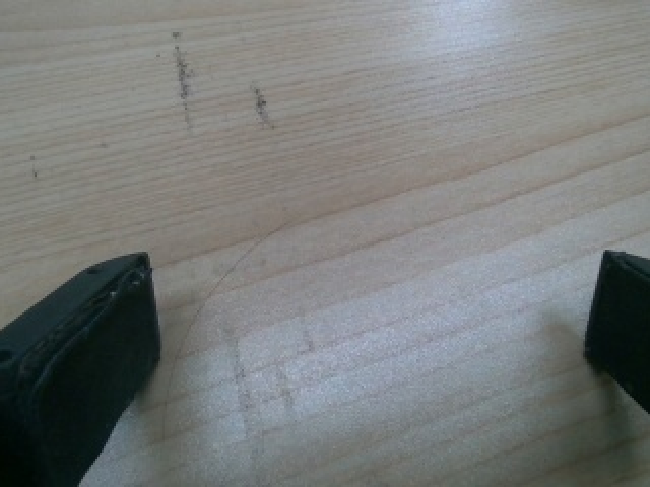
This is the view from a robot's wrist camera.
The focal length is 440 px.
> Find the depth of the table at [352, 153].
12.8 centimeters
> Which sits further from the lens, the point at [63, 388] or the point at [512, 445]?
The point at [512, 445]
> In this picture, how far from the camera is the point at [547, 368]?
10.5 centimeters
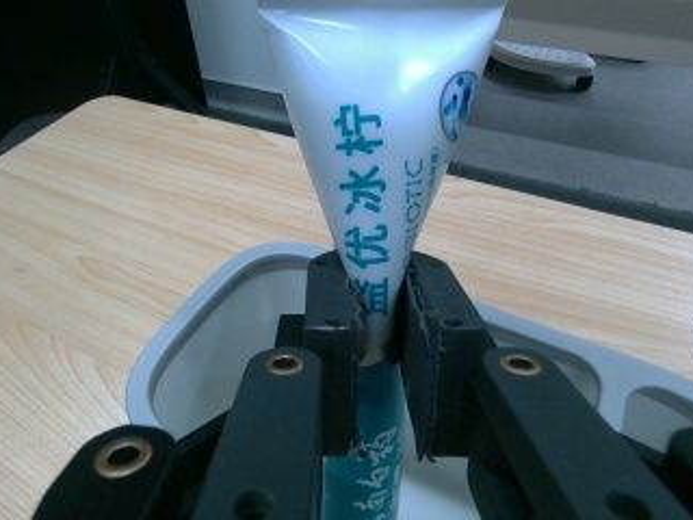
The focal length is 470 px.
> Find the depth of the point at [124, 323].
27.2 centimeters
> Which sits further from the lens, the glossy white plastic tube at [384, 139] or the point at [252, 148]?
The point at [252, 148]
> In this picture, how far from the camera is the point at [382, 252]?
8.5 centimeters
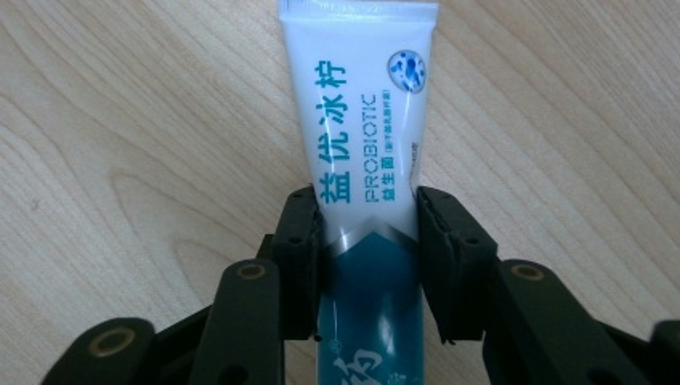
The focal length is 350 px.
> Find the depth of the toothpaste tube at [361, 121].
8.0 centimeters
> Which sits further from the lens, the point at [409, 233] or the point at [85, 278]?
The point at [85, 278]
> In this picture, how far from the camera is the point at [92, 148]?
11.0 centimeters
